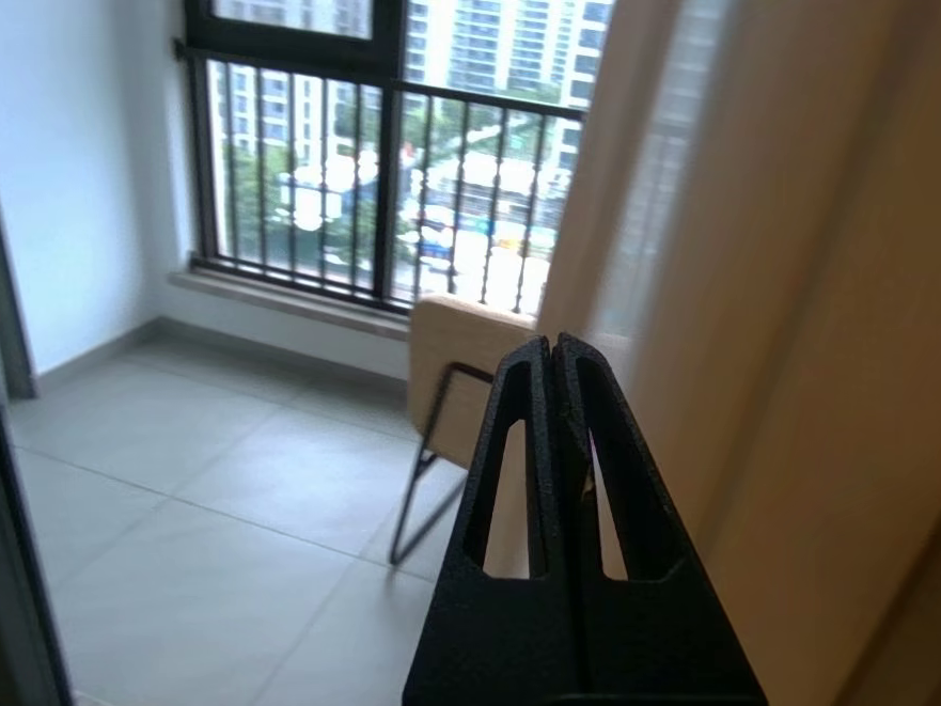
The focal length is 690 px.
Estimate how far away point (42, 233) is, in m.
2.192
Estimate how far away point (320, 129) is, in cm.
235.4
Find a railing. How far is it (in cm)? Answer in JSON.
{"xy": [371, 212], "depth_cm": 244.5}
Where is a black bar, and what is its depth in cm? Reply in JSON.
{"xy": [504, 110], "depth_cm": 216.1}
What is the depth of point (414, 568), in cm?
183.6
